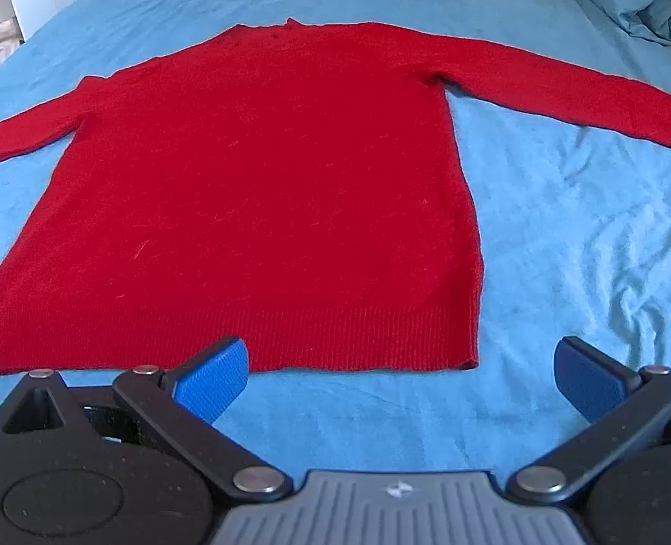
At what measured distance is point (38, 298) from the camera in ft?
1.100

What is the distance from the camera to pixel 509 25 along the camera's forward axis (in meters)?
0.652

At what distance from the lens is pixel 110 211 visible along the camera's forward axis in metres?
0.403

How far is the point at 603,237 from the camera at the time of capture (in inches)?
14.05

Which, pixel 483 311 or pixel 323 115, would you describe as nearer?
pixel 483 311

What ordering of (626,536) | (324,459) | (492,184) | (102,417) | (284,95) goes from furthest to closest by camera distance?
1. (284,95)
2. (492,184)
3. (324,459)
4. (102,417)
5. (626,536)

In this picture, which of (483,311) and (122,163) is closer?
(483,311)

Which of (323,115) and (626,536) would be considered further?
(323,115)

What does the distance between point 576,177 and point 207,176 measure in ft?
1.138

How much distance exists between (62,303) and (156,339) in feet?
0.326

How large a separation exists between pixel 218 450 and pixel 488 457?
228mm

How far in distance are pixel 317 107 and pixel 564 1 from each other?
1.920 ft

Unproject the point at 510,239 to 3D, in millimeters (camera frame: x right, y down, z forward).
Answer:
(140, -26, 363)

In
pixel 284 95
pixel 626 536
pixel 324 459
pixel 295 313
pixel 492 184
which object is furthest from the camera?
pixel 284 95

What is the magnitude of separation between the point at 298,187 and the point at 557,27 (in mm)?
563

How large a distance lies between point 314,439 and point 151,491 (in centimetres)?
22.9

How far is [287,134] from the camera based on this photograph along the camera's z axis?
0.461 meters

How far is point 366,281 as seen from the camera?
0.333 m

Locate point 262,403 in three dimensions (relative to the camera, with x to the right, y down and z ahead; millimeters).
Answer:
(-47, 82, 291)

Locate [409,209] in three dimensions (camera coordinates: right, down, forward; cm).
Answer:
(5.9, -5.1, 37.7)

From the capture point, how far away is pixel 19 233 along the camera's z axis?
0.391 metres

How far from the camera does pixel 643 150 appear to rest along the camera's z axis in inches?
16.20

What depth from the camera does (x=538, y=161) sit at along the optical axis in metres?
0.417
